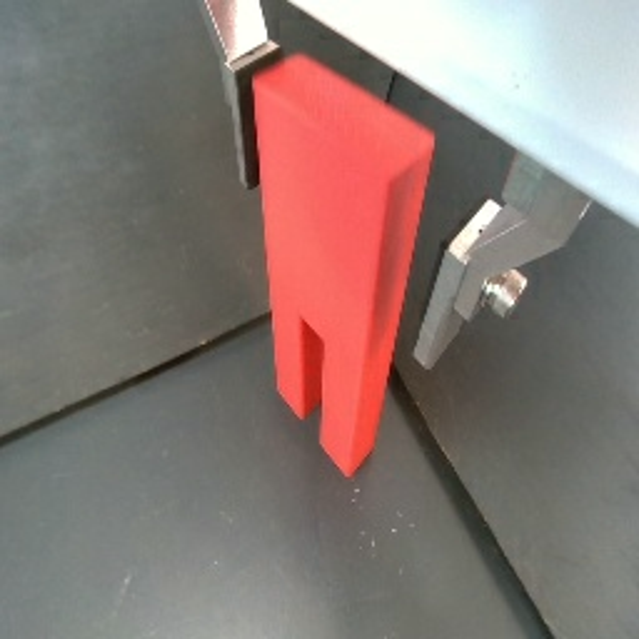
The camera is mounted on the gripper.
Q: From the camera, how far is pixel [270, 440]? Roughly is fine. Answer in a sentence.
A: It's 24 cm away.
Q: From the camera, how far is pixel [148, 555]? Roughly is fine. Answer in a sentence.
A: It's 20 cm away.
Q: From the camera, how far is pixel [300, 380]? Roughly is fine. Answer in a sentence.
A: It's 22 cm away.
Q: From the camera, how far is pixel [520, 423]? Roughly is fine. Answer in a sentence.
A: It's 20 cm away.
